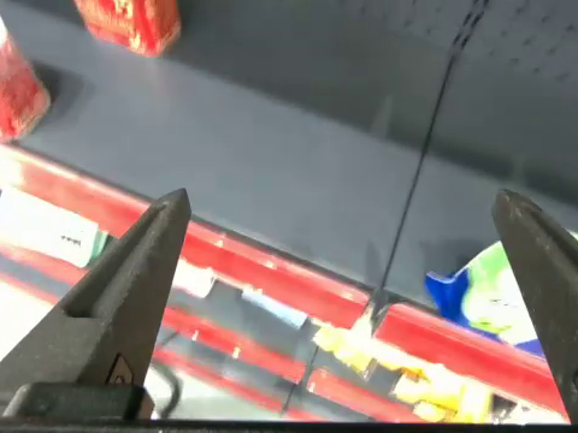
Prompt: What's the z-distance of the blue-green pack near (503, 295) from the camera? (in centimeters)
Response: 21.5

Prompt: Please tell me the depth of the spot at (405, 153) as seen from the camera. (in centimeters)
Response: 35.3

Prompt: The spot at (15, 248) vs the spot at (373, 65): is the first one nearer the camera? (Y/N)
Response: N.

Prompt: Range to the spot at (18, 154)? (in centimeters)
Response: 32.0

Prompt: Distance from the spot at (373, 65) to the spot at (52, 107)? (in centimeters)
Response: 30.0

